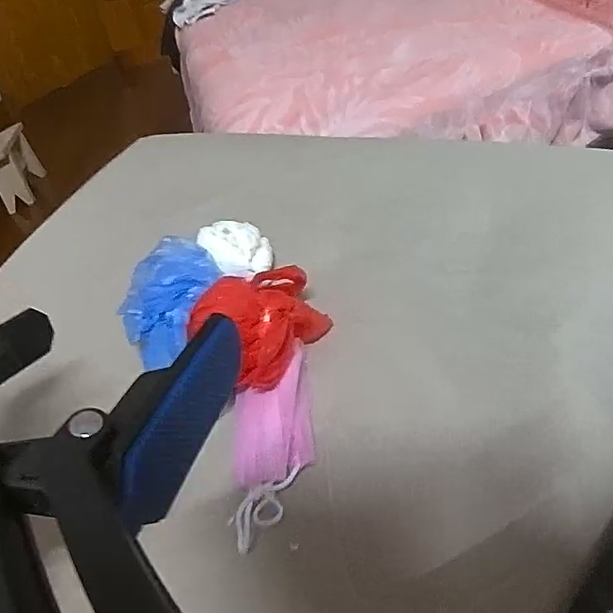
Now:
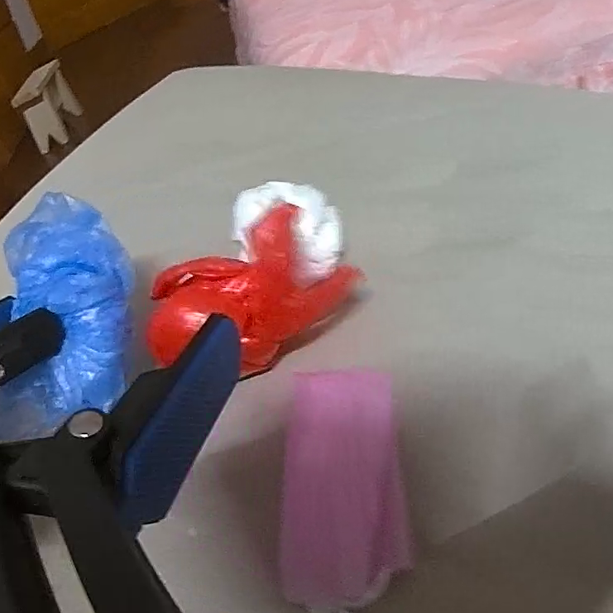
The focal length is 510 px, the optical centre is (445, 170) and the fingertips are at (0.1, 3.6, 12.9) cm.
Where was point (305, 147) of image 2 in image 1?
[246, 198]
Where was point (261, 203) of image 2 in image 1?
[215, 233]
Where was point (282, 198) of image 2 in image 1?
[229, 230]
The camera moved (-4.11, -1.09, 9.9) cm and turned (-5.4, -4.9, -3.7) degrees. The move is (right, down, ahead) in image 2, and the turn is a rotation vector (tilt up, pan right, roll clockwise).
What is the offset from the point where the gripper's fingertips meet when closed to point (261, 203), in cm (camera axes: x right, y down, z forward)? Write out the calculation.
Same point in image 1: (215, 233)
Lens distortion: too large to triangulate
Depth ≈ 21.7 cm
Right of the camera ≈ -8.2 cm
Down from the camera ≈ 1.5 cm
Offset = (right, down, depth) - fingertips = (-8.2, 1.5, 21.7) - (0.1, 3.6, 12.9) = (-8.3, -2.1, 8.8) cm
Between the fingers? no
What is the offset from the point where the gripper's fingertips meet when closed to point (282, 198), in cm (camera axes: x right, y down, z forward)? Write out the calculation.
Same point in image 1: (229, 230)
Lens distortion: too large to triangulate
Depth ≈ 22.2 cm
Right of the camera ≈ -7.4 cm
Down from the camera ≈ 1.3 cm
Offset = (right, down, depth) - fingertips = (-7.4, 1.3, 22.2) - (0.1, 3.6, 12.9) = (-7.5, -2.3, 9.3) cm
Between the fingers? no
